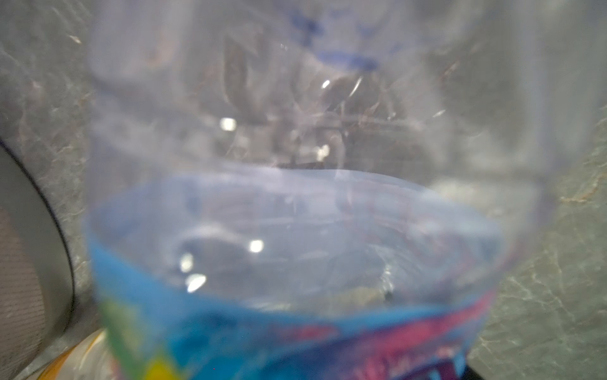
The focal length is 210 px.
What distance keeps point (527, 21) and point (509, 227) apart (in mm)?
90

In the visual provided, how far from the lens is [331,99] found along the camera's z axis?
0.349 ft

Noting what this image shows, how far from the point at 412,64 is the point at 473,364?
17.4 centimetres

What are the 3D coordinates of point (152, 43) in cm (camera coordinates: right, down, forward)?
(-7.9, -6.6, 10.9)

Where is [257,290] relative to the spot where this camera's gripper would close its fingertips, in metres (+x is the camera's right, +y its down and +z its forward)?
(-0.028, 0.008, 0.030)

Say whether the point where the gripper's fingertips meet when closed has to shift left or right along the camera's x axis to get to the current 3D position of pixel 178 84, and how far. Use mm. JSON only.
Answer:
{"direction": "left", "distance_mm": 67}

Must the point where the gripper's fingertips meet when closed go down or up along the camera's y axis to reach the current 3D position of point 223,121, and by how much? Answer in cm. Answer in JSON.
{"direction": "up", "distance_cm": 8.1}

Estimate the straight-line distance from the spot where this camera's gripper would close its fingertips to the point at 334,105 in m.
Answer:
0.089

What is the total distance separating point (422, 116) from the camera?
4.08 inches

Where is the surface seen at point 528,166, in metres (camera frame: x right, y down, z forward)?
(0.108, -0.008, 0.104)

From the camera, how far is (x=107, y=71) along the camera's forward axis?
115mm

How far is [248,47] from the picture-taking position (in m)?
0.104

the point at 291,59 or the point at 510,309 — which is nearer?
the point at 291,59

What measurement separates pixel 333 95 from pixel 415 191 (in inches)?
2.49

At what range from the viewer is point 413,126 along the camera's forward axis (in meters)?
0.105

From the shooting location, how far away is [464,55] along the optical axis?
9.6cm

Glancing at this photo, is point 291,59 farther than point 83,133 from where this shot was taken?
No

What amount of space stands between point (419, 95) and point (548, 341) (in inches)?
6.22

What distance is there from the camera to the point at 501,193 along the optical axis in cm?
10.9

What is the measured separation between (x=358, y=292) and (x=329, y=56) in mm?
119

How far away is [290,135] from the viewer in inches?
4.43

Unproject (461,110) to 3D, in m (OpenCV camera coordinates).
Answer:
(0.073, -0.032, 0.101)

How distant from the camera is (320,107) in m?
0.108

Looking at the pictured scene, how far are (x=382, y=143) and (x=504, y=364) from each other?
154 mm

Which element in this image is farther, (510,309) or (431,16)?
(510,309)
